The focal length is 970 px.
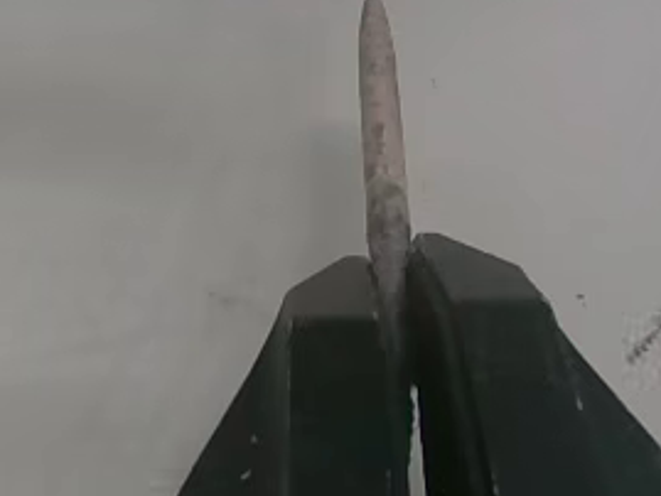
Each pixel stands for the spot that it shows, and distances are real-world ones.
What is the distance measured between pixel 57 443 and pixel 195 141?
0.159ft

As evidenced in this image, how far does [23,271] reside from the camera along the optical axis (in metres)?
0.13

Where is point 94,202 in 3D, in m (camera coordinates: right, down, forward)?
(-0.033, -0.006, 0.135)

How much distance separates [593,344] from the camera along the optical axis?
0.13 meters

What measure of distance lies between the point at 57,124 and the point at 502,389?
0.09 meters

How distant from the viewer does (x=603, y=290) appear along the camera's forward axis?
131 millimetres

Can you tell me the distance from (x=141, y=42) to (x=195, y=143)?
0.076 ft

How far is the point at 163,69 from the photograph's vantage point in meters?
0.15

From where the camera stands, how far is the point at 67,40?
152 mm

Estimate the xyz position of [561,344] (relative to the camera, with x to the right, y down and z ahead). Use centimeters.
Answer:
(1.8, 0.8, 7.8)

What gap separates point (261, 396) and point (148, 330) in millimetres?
51

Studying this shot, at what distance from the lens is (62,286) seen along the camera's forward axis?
0.418ft

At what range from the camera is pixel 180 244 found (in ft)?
0.43

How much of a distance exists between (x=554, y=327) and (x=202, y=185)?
70mm

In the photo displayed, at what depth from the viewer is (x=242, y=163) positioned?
14.0 centimetres

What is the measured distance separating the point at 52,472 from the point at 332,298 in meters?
0.05

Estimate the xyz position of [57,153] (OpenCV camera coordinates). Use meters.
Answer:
(-0.040, -0.014, 0.139)

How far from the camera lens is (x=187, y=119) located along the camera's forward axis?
144 millimetres

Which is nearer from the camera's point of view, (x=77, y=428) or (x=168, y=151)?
(x=77, y=428)
